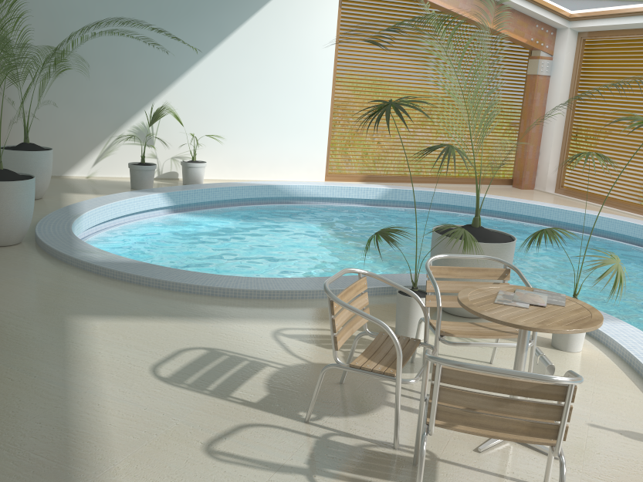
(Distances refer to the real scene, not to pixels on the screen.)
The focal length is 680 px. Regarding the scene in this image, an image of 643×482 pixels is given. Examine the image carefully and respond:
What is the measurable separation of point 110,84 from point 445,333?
8217 mm

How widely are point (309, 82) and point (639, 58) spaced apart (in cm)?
563

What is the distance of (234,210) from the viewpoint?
408 inches

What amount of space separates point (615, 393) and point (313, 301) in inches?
91.5

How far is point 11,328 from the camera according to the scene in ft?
14.7

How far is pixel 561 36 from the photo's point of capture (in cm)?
1269

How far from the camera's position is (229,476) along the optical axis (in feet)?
10.00

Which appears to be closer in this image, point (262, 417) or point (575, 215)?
point (262, 417)

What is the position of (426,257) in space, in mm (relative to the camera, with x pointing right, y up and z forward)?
(1280, -206, 8392)

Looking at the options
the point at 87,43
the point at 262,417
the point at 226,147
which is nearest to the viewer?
the point at 262,417

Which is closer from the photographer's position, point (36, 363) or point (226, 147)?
point (36, 363)

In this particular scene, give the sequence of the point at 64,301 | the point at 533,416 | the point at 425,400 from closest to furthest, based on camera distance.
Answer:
the point at 533,416
the point at 425,400
the point at 64,301

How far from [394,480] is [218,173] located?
29.1 feet

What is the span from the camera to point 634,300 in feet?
23.9

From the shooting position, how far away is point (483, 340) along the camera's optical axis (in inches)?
196

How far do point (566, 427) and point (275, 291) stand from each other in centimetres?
312

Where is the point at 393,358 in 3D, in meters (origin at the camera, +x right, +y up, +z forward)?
(0.37, -0.61, 3.60)

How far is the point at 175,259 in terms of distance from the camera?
743 centimetres

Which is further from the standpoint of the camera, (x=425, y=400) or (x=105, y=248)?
(x=105, y=248)

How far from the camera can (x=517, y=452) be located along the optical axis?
3.47 metres

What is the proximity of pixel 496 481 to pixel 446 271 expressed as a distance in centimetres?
142

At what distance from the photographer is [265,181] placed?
37.0ft

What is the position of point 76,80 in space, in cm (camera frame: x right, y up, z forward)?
(-376, 246, 1034)
